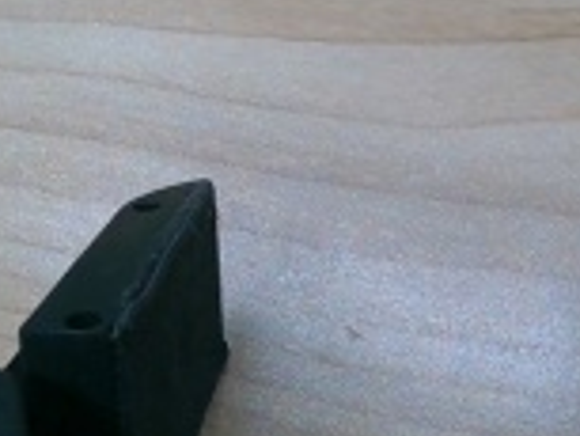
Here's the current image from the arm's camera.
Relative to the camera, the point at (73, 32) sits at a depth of 5.4 in.
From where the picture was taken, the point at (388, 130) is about 4.9 in away.
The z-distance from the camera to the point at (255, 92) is 5.1 in.
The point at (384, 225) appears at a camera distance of 4.6 in.
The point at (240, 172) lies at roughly 4.8 in from the camera.
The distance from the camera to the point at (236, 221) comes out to 4.7 in.
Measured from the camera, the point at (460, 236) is 4.5 in away.
